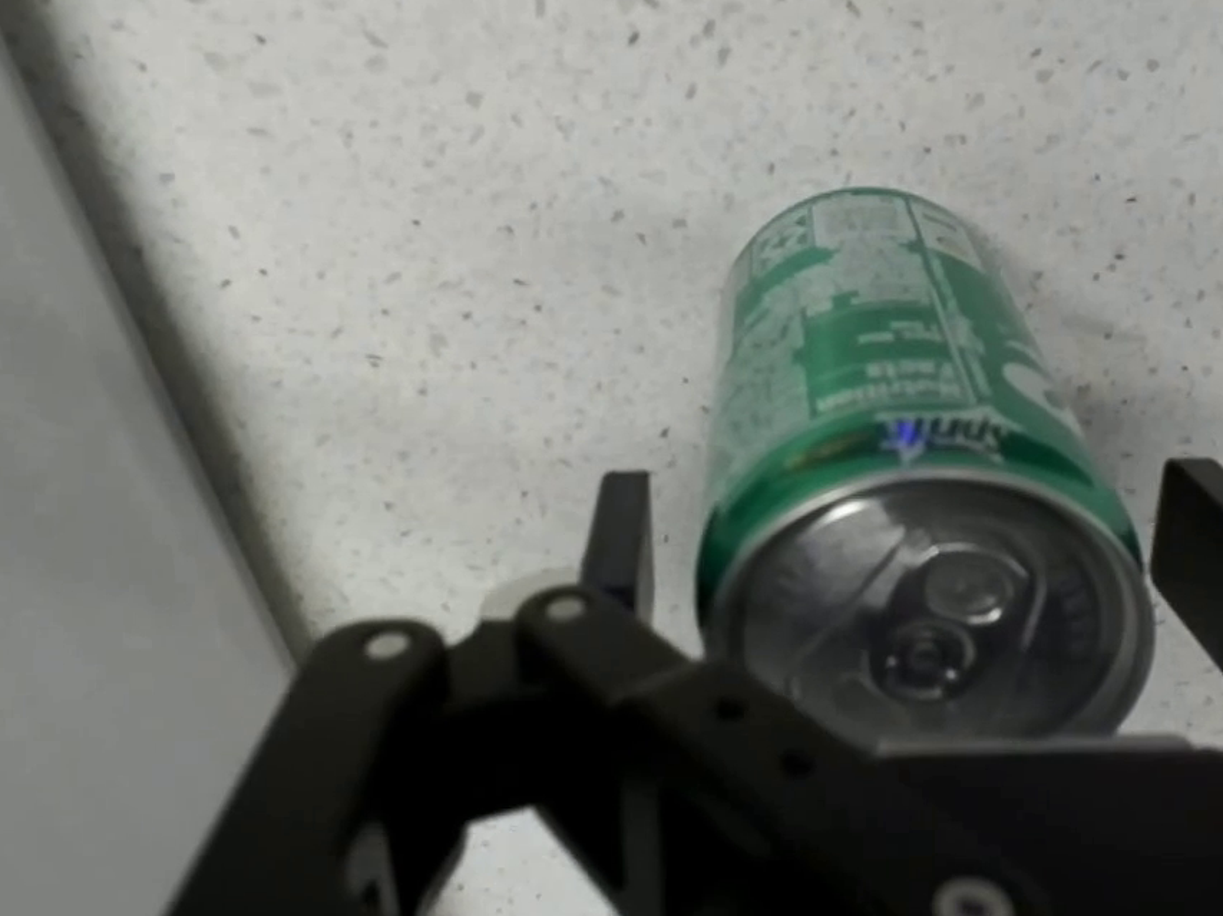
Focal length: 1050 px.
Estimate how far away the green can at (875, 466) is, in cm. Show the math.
Physical span ≈ 4.9 cm
Edge pixels: (711, 459), (1102, 476)
Apparent span = √((1102 - 711)² + (476 - 459)²) = 391 px
Depth = focal length · physical span / apparent span = 1050 · 4.9 / 391 = 13.2 cm
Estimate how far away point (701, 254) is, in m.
0.212
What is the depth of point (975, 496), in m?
0.119
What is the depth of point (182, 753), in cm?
28.2
